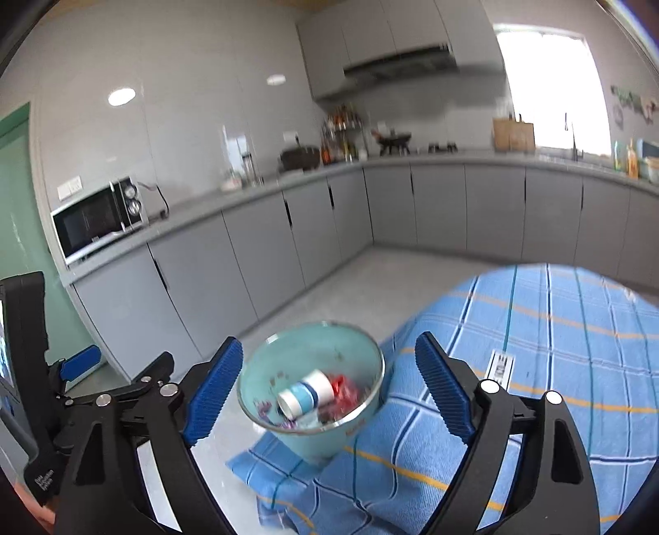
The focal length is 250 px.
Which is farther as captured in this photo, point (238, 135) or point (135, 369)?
point (238, 135)

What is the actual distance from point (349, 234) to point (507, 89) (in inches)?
73.91

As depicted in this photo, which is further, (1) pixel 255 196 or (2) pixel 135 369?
(1) pixel 255 196

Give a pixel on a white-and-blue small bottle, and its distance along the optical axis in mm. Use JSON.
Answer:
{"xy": [304, 395], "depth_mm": 403}

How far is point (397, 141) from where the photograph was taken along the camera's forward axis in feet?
5.941

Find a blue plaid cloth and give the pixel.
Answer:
(555, 350)

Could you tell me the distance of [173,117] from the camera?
1.242m

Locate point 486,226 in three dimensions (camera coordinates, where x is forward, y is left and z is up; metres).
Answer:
(1.494, -1.112, 0.301)

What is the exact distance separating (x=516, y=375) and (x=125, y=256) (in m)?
1.227

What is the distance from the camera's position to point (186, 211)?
1.035m

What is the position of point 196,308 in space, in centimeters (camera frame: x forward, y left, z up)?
(110.7, 62.3, -18.5)

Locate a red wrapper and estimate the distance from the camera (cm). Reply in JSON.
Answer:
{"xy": [344, 389], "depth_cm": 43.1}

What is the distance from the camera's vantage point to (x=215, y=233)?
3.692 ft

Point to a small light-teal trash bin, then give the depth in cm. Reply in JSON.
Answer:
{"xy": [354, 428], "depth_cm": 28.7}

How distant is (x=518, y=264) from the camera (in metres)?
1.424

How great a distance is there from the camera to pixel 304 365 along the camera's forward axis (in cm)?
47.3

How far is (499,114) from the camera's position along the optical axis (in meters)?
1.415

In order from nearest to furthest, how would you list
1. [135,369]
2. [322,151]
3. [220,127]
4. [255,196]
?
1. [135,369]
2. [255,196]
3. [220,127]
4. [322,151]

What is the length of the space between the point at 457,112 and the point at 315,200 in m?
1.489

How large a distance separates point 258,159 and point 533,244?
2.137m

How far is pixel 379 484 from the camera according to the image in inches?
8.25
